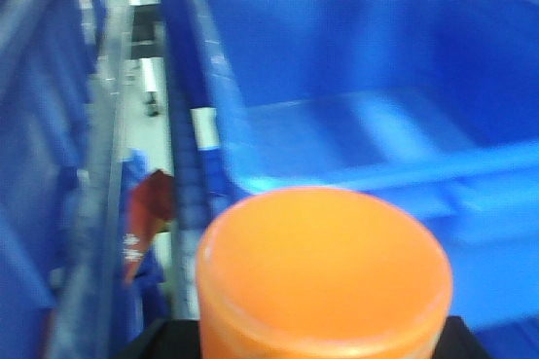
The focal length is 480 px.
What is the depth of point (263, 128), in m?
0.584
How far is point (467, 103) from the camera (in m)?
0.566
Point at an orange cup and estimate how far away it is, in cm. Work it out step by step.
Location: (321, 311)
Edges: (200, 326), (443, 326)
Span in the image = 443 - 200 = 243 px
Actual span ≈ 4.1 cm
Distance = focal length · actual span / span in the image = 480 · 4.1 / 243 = 8.1 cm
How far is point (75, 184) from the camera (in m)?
0.448
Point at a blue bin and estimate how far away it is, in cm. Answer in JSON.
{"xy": [409, 147], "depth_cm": 55.1}
